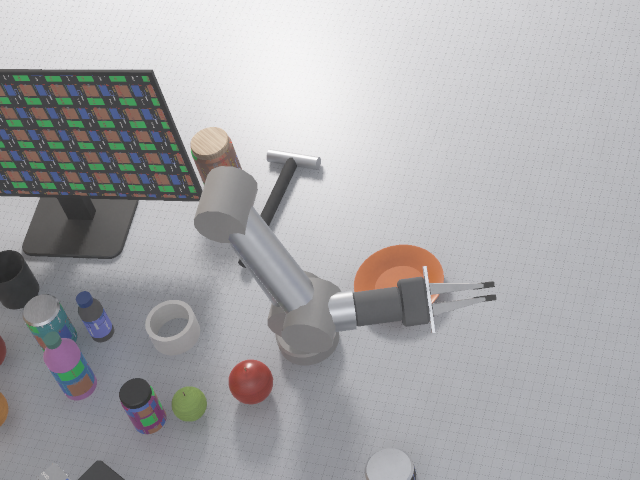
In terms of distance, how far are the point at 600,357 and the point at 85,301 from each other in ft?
3.107

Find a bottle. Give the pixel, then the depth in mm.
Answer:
(94,317), 2766 mm

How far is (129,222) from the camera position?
2.987 metres

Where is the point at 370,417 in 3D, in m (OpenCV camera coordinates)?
(0.089, 0.314, 2.607)

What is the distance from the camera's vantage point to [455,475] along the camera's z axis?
2.504 m

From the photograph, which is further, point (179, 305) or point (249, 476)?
point (179, 305)

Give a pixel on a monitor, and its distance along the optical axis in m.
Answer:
[88, 155], 2.816 m

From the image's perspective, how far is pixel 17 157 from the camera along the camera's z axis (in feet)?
9.402

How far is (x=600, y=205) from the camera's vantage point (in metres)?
2.789

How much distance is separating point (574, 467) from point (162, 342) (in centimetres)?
79.3

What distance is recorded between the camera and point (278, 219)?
292.6 cm

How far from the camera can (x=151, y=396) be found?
262.0 cm

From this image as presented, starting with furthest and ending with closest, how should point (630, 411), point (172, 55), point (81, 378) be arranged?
point (172, 55)
point (81, 378)
point (630, 411)

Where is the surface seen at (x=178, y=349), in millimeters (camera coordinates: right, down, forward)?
(-265, 205, 2762)

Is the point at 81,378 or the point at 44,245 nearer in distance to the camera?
the point at 81,378

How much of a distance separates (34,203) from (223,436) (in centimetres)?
74.7

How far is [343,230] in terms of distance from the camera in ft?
9.436

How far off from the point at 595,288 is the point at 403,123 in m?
0.574

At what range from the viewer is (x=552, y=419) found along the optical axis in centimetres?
253.3
